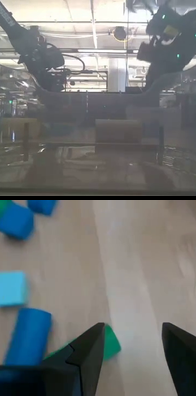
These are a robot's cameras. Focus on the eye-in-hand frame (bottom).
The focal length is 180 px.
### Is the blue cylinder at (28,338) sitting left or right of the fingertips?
The answer is left.

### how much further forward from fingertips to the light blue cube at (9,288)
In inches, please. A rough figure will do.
3 in from the fingertips.

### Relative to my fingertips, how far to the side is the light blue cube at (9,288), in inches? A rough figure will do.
That's 5 in left.

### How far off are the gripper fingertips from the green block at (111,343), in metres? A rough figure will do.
About 0.05 m straight-line.

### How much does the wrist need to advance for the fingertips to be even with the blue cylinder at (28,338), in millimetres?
31 mm ahead.

